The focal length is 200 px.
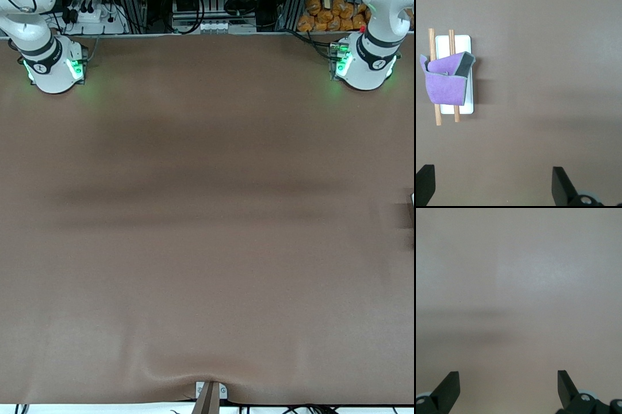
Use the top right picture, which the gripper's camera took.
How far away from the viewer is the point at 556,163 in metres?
0.66

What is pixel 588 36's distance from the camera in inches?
23.31

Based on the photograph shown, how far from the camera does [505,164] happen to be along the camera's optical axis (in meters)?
0.66

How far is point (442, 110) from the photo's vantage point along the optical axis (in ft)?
2.03

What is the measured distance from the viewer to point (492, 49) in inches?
23.40

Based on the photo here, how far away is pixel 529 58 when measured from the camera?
60.1cm

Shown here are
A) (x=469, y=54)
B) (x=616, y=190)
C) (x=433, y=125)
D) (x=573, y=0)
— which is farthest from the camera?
(x=616, y=190)

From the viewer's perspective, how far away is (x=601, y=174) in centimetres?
67.2

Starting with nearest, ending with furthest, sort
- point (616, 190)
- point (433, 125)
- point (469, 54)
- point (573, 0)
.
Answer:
point (469, 54)
point (573, 0)
point (433, 125)
point (616, 190)

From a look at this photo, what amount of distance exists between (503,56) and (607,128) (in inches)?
15.54

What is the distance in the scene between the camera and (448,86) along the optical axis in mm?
473

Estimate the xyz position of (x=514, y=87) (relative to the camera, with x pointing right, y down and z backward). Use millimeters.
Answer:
(-15, -46, -616)

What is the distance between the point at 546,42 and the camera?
59.3cm

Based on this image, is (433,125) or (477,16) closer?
(477,16)

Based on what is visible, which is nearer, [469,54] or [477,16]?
[469,54]

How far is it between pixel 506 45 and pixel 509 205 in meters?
0.54

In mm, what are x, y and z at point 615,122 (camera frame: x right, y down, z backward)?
(301, 61, -640)

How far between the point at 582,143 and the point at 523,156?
195 millimetres

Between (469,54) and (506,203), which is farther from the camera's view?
(506,203)

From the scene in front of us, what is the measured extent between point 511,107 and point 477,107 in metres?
0.11

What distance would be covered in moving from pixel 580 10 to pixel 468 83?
0.39 meters

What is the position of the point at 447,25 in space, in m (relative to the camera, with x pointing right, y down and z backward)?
(-0.214, -0.232, -0.579)

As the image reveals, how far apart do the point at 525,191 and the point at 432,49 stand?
0.53 m
